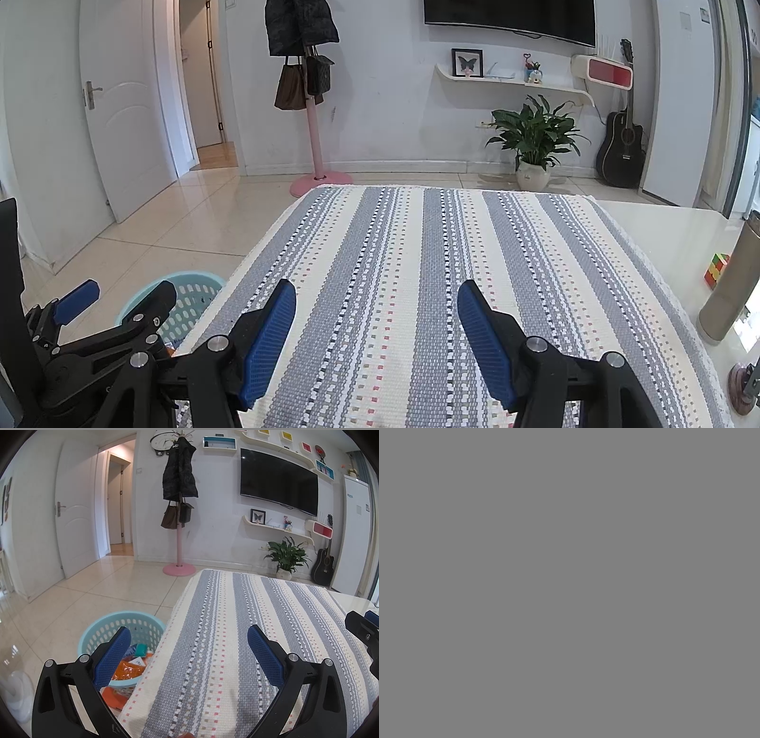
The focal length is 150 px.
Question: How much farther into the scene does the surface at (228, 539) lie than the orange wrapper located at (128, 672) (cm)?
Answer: 129

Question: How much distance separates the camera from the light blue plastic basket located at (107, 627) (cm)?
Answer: 43

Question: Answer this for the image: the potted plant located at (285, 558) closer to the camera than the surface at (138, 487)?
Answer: yes

